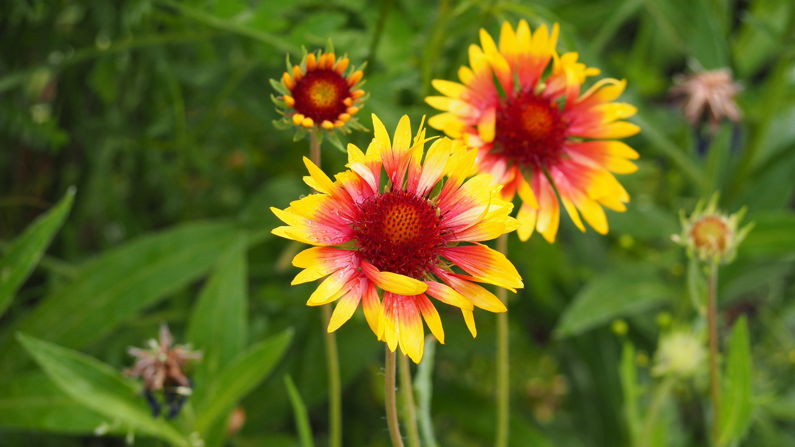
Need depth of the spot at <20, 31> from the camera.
Approximately 34.7 centimetres.
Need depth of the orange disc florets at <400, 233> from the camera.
Approximately 22.4 centimetres.
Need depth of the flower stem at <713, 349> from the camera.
Approximately 28.1 centimetres.
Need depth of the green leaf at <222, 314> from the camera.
Approximately 33.2 centimetres.
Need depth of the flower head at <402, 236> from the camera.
Approximately 22.4 centimetres.
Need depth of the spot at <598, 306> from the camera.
Approximately 38.6 centimetres.
